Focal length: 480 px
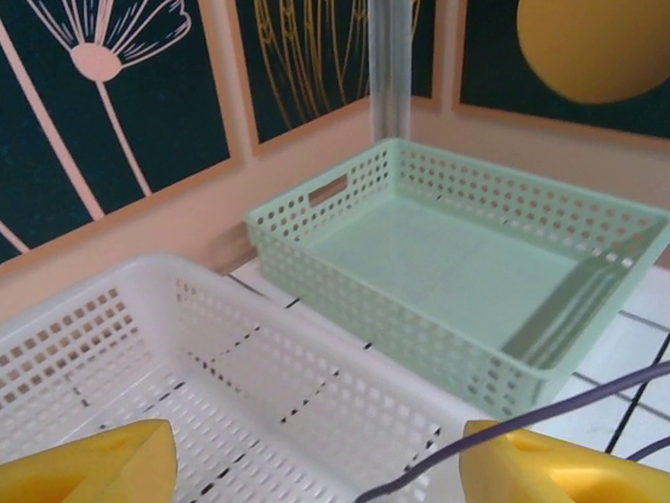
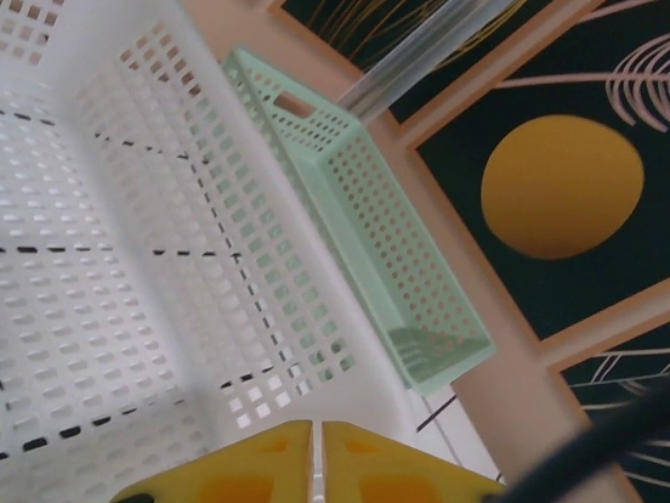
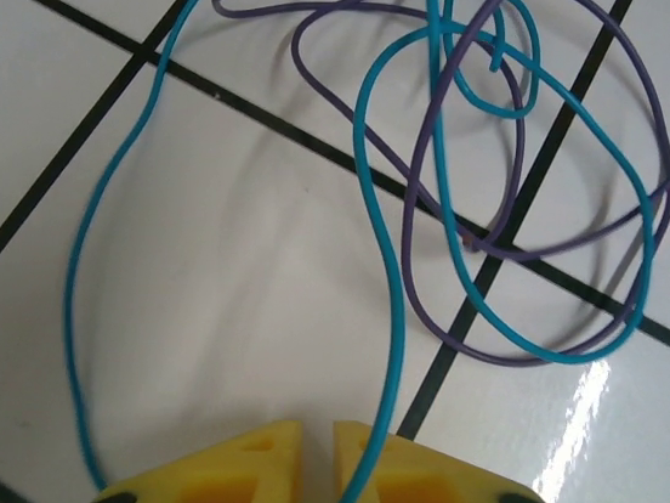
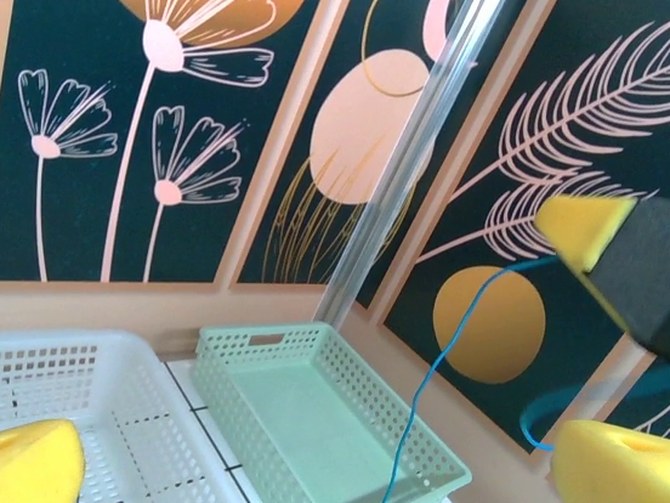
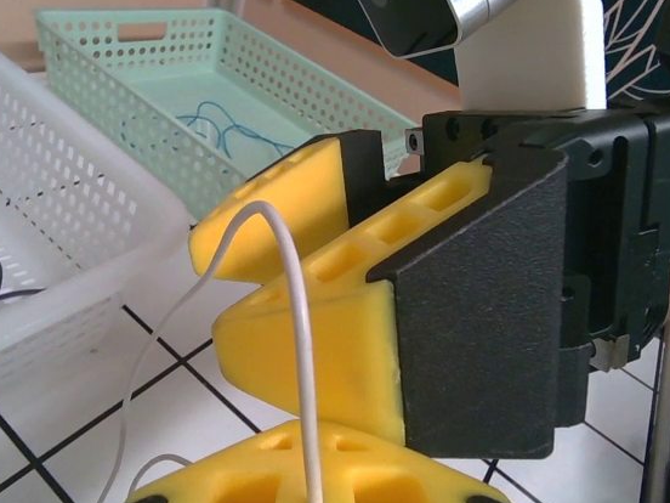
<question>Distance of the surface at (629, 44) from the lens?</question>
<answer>Roughly 49.4 cm.</answer>
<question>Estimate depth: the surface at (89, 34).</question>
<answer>Roughly 50.3 cm.</answer>
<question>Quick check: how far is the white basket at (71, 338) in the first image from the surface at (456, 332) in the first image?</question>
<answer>Roughly 30.1 cm.</answer>
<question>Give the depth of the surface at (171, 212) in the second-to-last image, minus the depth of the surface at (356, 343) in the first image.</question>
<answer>16.1 cm.</answer>
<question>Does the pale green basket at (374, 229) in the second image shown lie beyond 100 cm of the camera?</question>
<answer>No.</answer>
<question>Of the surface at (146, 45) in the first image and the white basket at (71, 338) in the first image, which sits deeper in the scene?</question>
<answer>The surface at (146, 45) in the first image.</answer>
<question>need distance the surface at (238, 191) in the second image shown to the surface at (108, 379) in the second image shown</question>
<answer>Roughly 12.1 cm.</answer>
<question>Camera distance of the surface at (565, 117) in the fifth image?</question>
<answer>Roughly 10.5 cm.</answer>
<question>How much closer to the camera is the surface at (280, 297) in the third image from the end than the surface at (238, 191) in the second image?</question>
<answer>16.1 cm.</answer>
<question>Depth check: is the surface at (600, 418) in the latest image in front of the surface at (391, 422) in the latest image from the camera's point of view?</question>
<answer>No.</answer>
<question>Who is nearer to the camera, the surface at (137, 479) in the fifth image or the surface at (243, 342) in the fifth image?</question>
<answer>The surface at (243, 342) in the fifth image.</answer>
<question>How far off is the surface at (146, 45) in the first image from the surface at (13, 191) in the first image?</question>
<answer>Roughly 17.6 cm.</answer>
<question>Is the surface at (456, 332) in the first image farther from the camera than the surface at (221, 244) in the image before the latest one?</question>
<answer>No.</answer>
